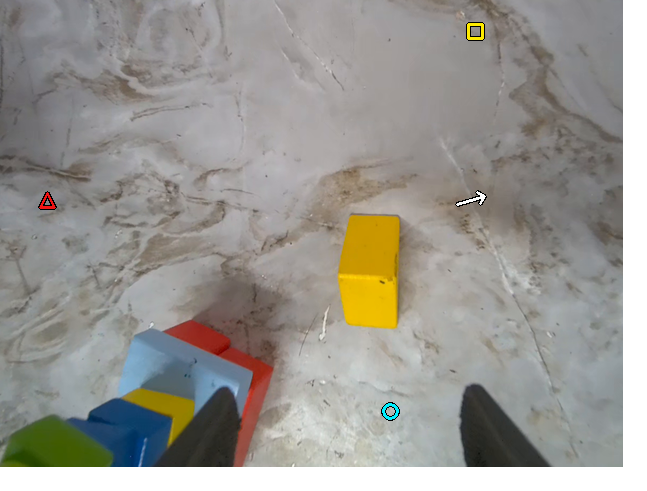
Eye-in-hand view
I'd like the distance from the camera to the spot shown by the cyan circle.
about 20.2 cm
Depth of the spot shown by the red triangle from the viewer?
about 26.3 cm
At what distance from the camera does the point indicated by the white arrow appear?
about 18.6 cm
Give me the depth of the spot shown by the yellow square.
about 18.5 cm
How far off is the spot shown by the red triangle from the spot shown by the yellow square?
about 29.2 cm
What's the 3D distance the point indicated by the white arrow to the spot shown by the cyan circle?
about 12.2 cm
